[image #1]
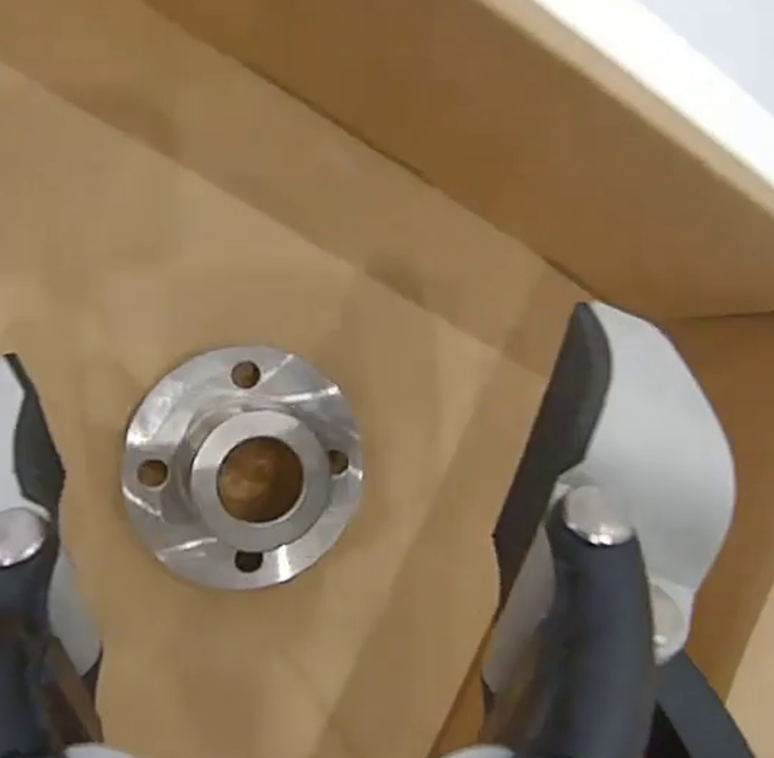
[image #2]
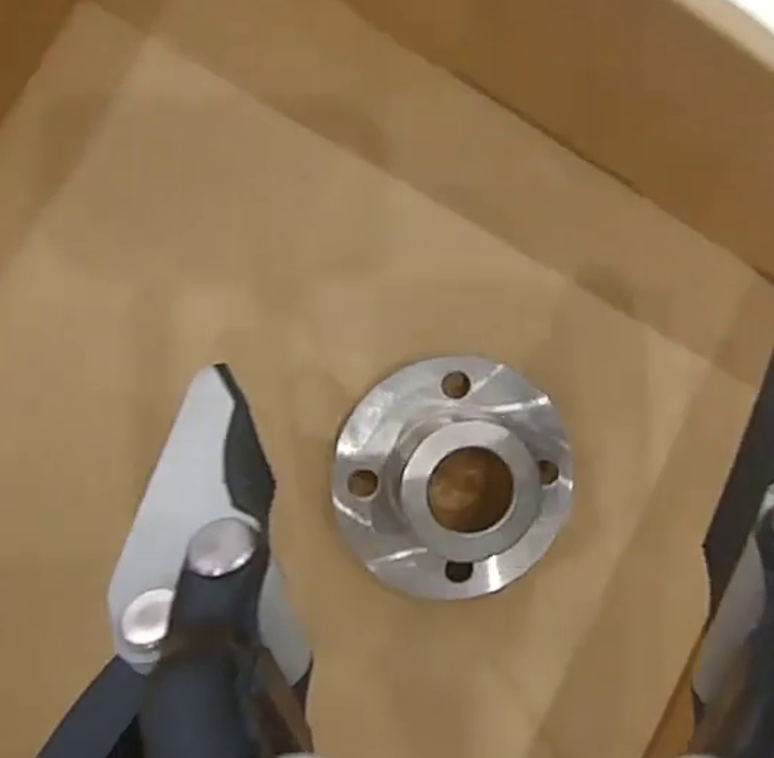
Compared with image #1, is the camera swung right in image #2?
no
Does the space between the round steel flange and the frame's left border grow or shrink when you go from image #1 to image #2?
grow
